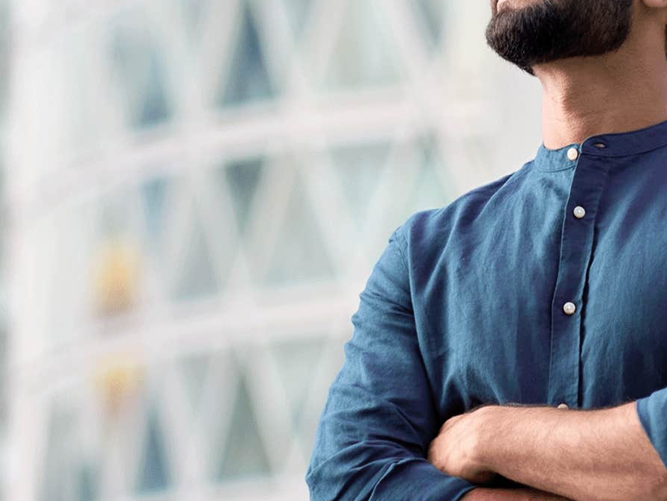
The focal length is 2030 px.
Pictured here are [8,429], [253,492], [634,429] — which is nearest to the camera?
[634,429]

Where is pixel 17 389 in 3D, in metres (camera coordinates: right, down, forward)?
(-7.24, 3.18, 46.81)

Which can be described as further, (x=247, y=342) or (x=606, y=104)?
(x=247, y=342)

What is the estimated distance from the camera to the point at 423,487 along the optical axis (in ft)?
9.48

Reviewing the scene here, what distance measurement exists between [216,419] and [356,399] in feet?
121

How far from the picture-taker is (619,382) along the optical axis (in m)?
2.85

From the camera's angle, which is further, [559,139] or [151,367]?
[151,367]

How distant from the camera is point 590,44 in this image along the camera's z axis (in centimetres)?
302

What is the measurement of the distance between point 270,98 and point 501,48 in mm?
37118

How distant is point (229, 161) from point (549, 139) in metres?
37.4

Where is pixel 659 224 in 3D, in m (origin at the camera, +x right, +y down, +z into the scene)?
(0.47, -0.04, 2.90)

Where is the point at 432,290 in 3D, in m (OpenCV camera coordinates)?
(0.15, 0.06, 3.07)

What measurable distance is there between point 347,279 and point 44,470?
10.2m

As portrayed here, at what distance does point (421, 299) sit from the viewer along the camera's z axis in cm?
307

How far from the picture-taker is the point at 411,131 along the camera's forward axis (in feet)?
125

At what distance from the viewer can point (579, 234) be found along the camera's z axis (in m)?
2.96

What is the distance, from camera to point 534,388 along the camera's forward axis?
9.58ft

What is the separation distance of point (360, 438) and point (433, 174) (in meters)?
35.1

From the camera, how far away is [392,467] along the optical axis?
2.93 meters

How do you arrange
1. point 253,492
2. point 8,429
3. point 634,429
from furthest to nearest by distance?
point 8,429 > point 253,492 > point 634,429

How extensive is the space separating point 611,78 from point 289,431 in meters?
35.5

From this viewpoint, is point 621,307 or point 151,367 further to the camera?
point 151,367

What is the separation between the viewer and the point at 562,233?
117 inches
